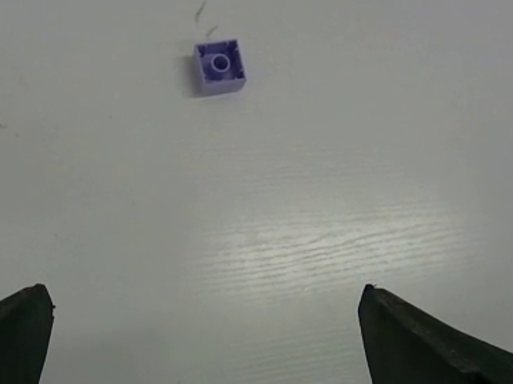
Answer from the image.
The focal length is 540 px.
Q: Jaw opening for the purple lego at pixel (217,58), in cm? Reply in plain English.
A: A grasp on the purple lego at pixel (217,58) requires a jaw opening of about 3.3cm.
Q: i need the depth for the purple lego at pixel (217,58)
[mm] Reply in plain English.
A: From the lens, the purple lego at pixel (217,58) is about 386mm away.
